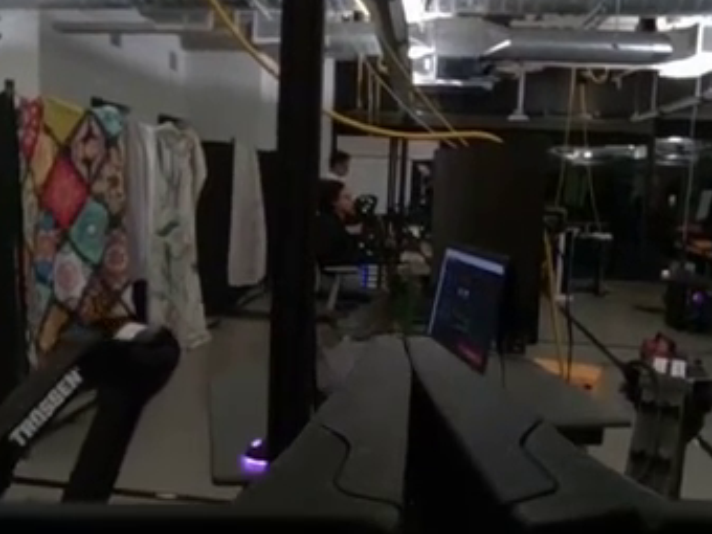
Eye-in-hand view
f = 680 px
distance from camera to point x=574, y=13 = 461 centimeters
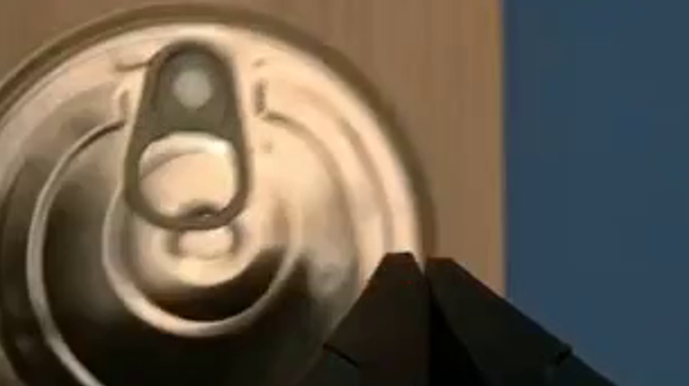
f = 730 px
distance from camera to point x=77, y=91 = 16 centimeters
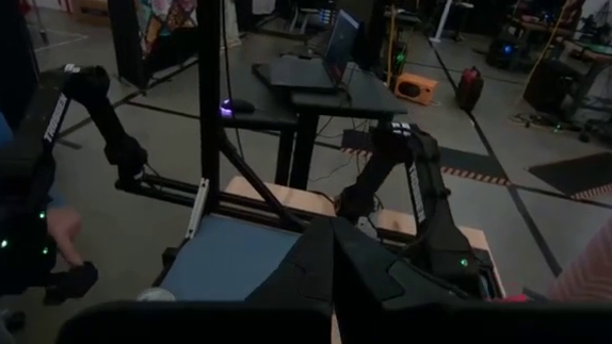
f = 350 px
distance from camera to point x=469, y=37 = 632 centimeters
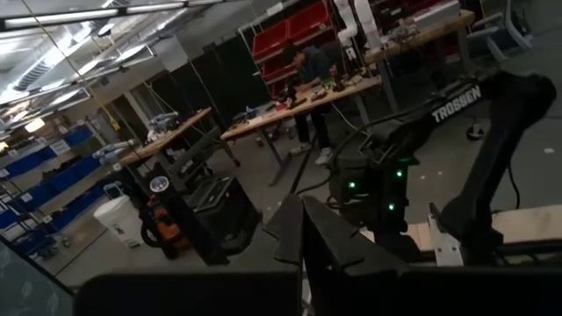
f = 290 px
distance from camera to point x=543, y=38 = 328 centimeters
